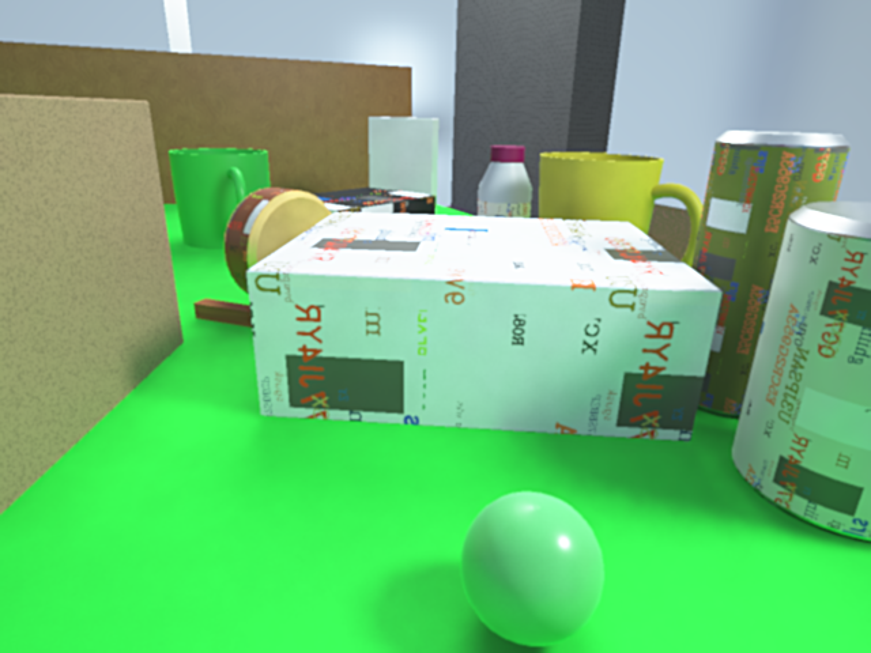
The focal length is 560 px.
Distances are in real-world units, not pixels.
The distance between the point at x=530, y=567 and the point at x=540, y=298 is 12.5 cm.
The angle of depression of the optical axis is 21°.
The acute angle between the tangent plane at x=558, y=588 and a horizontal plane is 63°.
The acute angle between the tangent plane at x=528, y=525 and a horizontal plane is 20°.
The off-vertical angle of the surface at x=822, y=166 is 0°.
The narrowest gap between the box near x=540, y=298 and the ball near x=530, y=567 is 8.5 cm.
